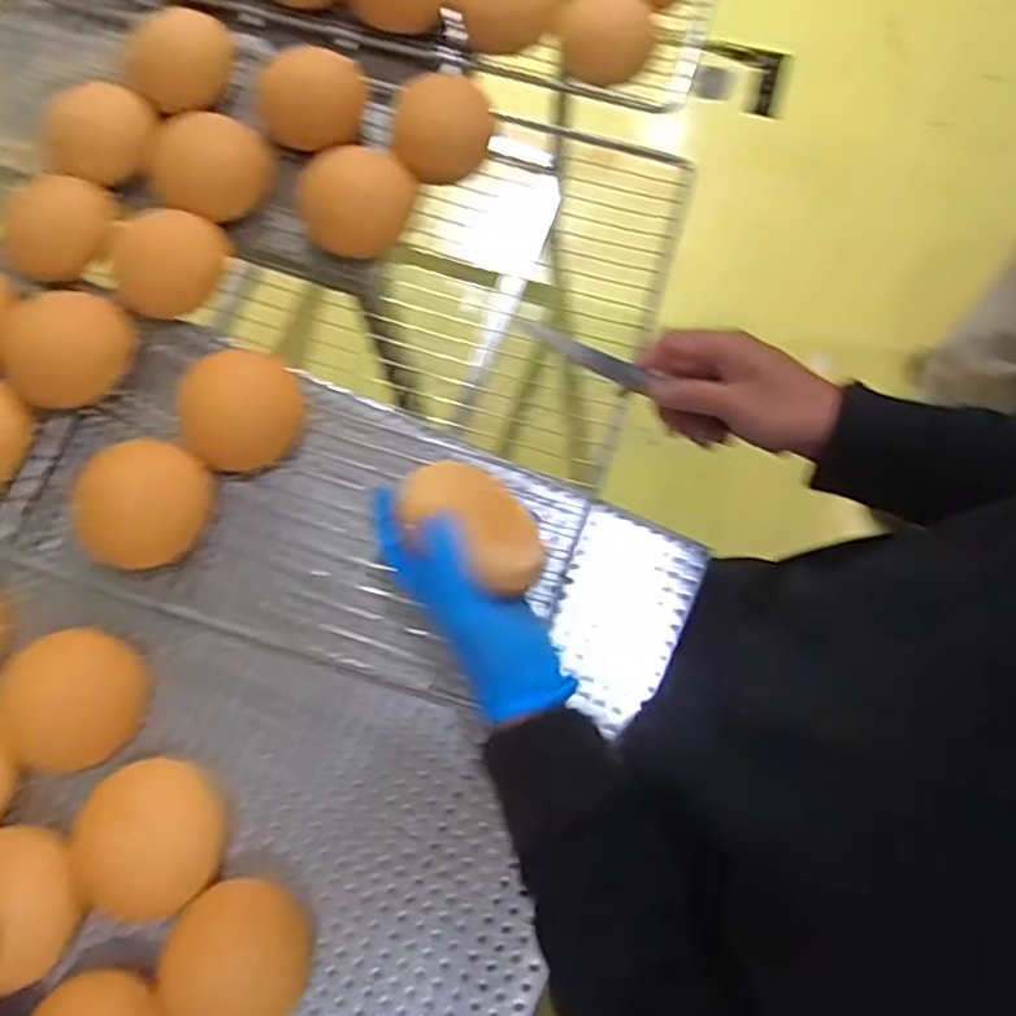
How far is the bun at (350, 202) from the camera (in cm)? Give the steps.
Endpoints: (297, 199), (417, 199)
Real span ≈ 10.8 cm
Apparent span = 417 − 297 = 120 px
Focal length ≈ 750 px
Distance from the camera = focal length × real span ÷ apparent span = 750 × 10.8 ÷ 120 = 67.5 cm
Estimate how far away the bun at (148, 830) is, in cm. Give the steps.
Endpoints: (148, 758), (148, 921)
Real span ≈ 11.8 cm
Apparent span = 921 − 758 = 163 px
Distance from the camera = focal length × real span ÷ apparent span = 750 × 11.8 ÷ 163 = 54.3 cm
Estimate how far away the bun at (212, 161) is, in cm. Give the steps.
Endpoints: (148, 167), (277, 167)
Real span ≈ 11.6 cm
Apparent span = 277 − 148 = 129 px
Distance from the camera = focal length × real span ÷ apparent span = 750 × 11.6 ÷ 129 = 67.4 cm
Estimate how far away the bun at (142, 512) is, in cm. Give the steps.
Endpoints: (71, 502), (214, 502)
Real span ≈ 11.3 cm
Apparent span = 214 − 71 = 143 px
Distance from the camera = focal length × real span ÷ apparent span = 750 × 11.3 ÷ 143 = 59.3 cm
